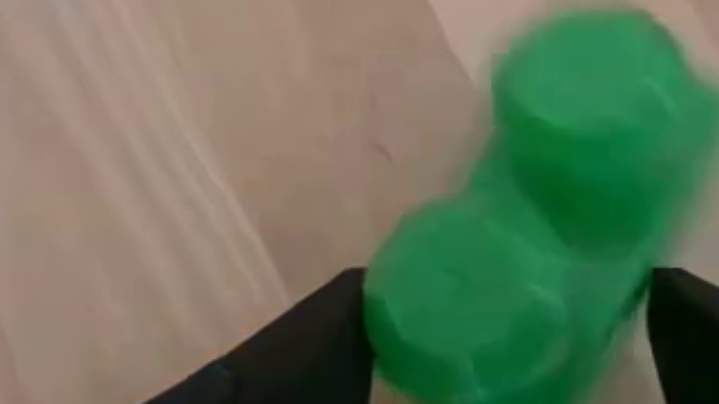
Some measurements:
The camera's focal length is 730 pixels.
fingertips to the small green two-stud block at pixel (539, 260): 2 cm
